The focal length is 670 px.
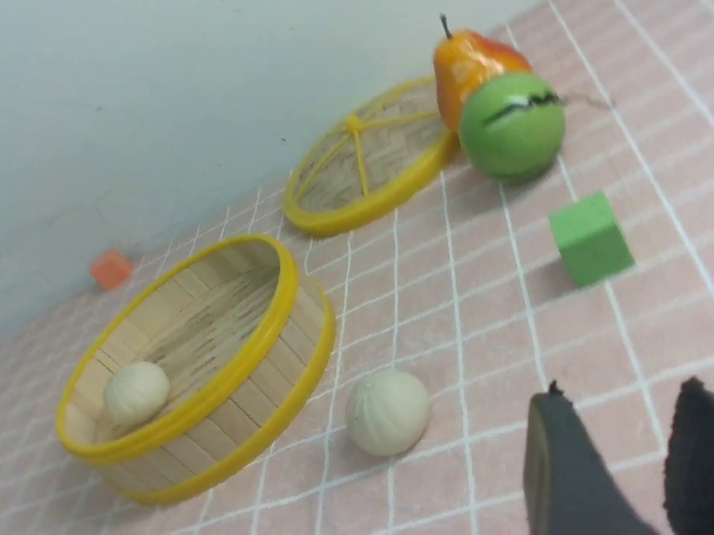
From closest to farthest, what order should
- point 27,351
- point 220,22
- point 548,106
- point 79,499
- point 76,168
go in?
point 548,106 → point 79,499 → point 220,22 → point 76,168 → point 27,351

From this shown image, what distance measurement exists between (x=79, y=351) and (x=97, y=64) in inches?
12.88

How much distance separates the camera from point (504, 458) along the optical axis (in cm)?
36.1

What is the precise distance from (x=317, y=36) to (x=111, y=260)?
1.293 ft

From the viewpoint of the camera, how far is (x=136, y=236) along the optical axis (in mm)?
889

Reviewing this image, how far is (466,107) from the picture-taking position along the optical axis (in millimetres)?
493

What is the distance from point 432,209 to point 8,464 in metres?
0.502

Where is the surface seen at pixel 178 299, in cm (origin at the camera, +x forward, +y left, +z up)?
(62.7, 16.6, -3.0)

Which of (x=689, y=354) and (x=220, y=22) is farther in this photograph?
(x=220, y=22)

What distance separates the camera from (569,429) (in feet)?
0.317

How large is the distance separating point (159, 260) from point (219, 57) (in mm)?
268

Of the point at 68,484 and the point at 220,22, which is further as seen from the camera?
the point at 220,22

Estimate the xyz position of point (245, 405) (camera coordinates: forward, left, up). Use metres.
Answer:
(0.457, 0.076, -0.094)

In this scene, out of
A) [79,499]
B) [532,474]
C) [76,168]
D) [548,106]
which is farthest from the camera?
[76,168]

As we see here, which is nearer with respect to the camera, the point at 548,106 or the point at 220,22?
the point at 548,106

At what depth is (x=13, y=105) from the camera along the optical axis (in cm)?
77.2

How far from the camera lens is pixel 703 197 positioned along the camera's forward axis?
401 millimetres

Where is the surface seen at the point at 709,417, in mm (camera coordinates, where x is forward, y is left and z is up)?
(97, -51, -22)

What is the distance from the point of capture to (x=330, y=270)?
59.9 centimetres

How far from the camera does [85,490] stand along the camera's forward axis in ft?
1.865

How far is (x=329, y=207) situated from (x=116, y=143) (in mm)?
320

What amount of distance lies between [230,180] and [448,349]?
47.5cm

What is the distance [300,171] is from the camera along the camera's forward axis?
2.382ft
